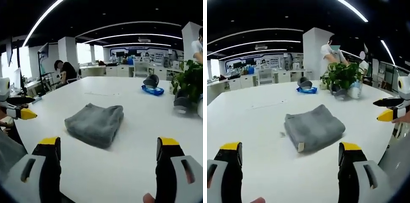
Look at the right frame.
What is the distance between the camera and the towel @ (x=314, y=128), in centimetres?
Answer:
Somewhere near 29.6 cm.
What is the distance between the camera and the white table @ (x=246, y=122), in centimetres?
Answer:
Somewhere near 33.3 cm.
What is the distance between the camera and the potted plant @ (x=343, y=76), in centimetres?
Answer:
Somewhere near 67.1 cm.
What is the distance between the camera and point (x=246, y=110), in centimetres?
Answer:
Somewhere near 43.3 cm.
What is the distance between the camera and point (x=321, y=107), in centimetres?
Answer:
Somewhere near 38.7 cm.
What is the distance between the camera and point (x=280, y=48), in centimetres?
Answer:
Somewhere near 521.9 cm.
